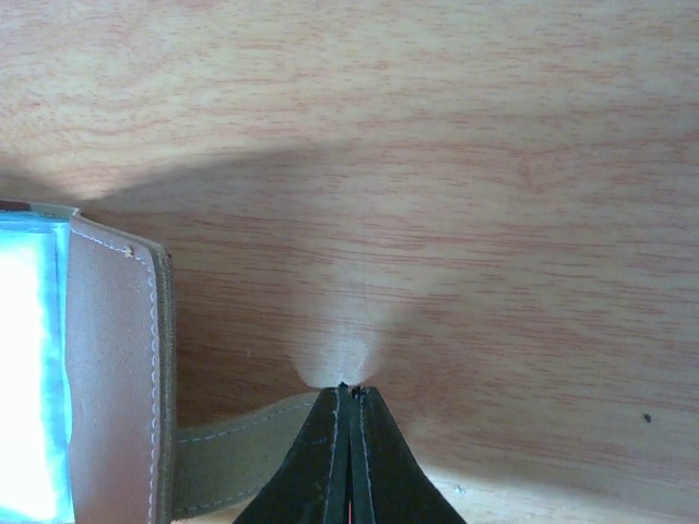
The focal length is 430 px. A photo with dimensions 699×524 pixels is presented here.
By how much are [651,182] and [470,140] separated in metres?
0.04

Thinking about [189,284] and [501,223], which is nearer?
[501,223]

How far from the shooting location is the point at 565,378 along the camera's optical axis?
0.10 metres

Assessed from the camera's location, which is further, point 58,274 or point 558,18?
point 58,274

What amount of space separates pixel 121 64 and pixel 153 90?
0.01 metres

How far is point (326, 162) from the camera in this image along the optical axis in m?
0.11

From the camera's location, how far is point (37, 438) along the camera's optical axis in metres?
0.14

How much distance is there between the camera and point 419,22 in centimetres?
9.8

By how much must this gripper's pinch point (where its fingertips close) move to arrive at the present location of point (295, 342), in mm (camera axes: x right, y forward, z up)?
(-14, 19, 12)

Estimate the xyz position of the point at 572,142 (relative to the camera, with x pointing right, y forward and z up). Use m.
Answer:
(0.049, 0.092, 0.025)

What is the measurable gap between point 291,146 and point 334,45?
1.05 inches

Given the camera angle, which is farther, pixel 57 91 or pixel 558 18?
pixel 57 91

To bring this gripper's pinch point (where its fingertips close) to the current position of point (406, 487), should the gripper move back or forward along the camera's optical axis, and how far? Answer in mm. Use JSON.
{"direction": "back", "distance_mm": 40}

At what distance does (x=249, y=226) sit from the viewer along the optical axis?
0.12 m

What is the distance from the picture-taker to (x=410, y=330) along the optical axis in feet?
0.35

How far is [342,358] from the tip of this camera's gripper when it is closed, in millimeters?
18

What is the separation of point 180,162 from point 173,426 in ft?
0.23

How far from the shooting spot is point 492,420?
10.2 centimetres

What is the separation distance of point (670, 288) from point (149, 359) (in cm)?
11.8

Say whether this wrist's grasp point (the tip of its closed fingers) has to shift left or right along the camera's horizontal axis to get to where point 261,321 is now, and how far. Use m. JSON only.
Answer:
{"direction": "left", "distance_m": 0.024}

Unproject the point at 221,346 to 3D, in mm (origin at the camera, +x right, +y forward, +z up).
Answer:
(-35, 121, -25)

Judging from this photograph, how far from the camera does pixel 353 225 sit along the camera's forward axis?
0.11 metres

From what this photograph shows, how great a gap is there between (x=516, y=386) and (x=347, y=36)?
0.09 metres

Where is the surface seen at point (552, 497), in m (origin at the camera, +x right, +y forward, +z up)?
(0.049, 0.100, -0.056)

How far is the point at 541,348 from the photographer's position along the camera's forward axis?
98 millimetres
